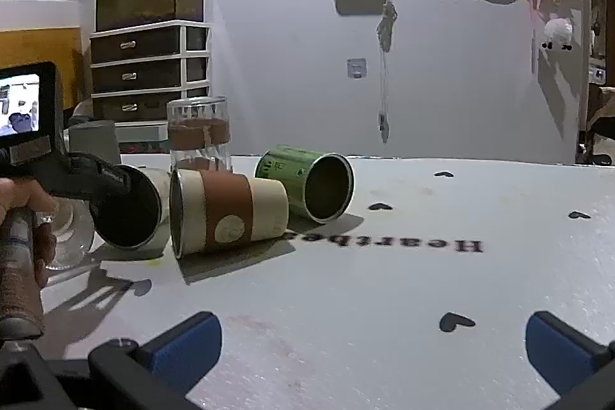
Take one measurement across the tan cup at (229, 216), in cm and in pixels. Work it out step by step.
Physical size ≈ 6.7 cm
Opposite edges: (229, 173), (229, 248)
Apparent size = 248 - 173 = 75 px
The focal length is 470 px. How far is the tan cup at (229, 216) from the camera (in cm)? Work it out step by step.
Depth = focal length × physical size / apparent size = 470 × 6.7 / 75 = 42.0 cm
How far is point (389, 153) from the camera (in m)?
1.393
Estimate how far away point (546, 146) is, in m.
1.317
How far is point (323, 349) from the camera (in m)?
0.283
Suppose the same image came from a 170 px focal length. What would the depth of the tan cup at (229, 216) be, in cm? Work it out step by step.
Depth = focal length × physical size / apparent size = 170 × 6.7 / 75 = 15.2 cm
